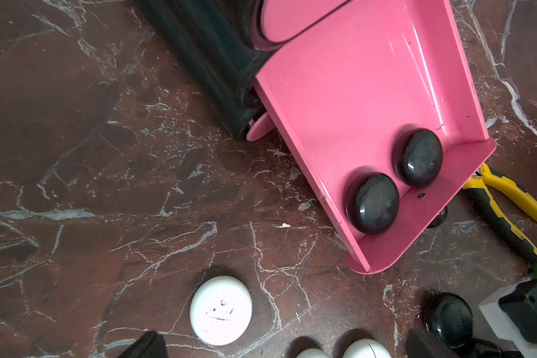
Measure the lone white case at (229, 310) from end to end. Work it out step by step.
Real size ≈ 4.9 cm
Edges: (189, 310), (252, 310)
Size in the image = 252 - 189 = 63 px
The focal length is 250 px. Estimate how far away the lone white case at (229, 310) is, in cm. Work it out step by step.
Depth = focal length × real size / size in the image = 250 × 4.9 / 63 = 19.4 cm
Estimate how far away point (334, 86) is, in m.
0.202
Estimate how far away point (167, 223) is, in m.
0.222
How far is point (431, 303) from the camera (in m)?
0.259
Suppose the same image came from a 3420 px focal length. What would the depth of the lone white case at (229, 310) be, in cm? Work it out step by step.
Depth = focal length × real size / size in the image = 3420 × 4.9 / 63 = 266.0 cm
